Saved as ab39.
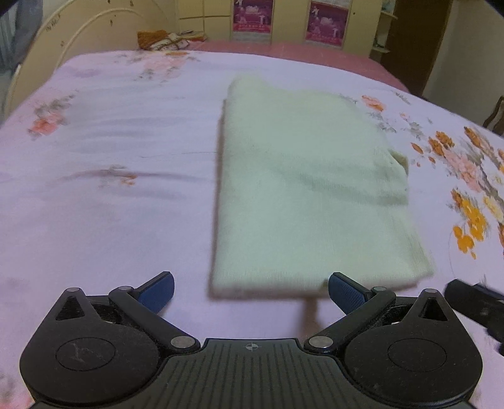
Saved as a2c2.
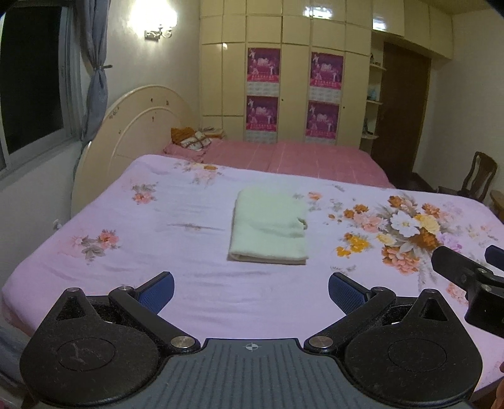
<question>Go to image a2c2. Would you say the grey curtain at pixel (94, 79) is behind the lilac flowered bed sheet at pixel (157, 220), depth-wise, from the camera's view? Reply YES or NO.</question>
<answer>YES.</answer>
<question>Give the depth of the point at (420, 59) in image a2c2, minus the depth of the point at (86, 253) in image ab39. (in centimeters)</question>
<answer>203.6 centimeters.</answer>
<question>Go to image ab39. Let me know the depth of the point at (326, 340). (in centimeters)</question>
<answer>Approx. 6.4 centimeters.</answer>
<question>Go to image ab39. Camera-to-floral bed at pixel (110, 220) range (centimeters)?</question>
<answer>Approx. 17.2 centimeters.</answer>
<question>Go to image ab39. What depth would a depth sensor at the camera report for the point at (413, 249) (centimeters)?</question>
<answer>Approx. 18.0 centimeters.</answer>
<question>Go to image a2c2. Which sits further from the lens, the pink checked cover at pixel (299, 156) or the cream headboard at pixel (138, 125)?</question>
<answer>The pink checked cover.</answer>
